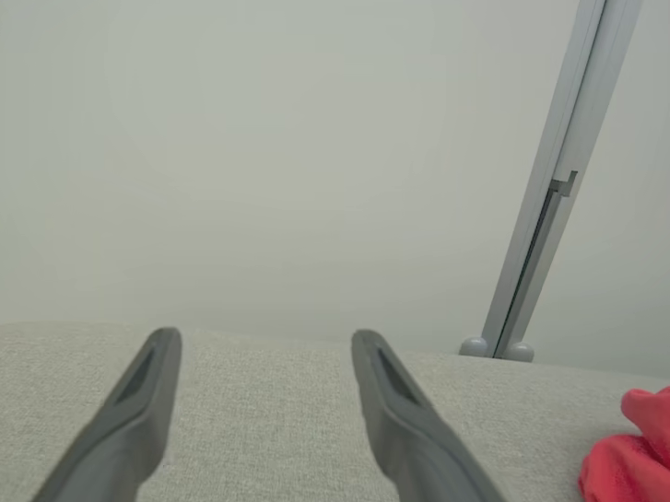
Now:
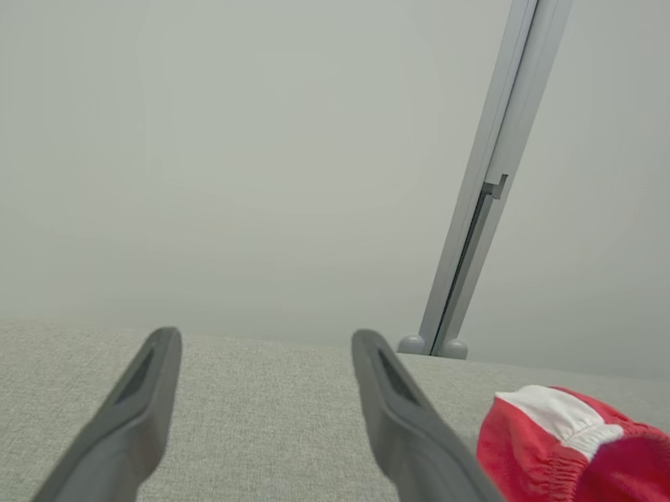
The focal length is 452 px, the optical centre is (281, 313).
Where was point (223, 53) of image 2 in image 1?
[284, 61]
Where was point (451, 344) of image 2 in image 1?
[515, 346]
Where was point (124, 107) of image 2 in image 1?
[188, 117]
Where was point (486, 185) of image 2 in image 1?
[553, 182]
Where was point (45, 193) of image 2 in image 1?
[113, 202]
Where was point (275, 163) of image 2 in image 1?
[334, 167]
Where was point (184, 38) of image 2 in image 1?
[247, 47]
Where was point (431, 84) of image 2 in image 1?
[496, 82]
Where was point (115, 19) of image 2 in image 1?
[180, 32]
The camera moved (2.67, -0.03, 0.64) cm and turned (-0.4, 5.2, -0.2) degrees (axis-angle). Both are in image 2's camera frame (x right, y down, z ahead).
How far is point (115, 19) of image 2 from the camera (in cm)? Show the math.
Match in image 1: (180, 32)
Lens distortion: too large to triangulate
Estimated depth ≈ 54.5 cm
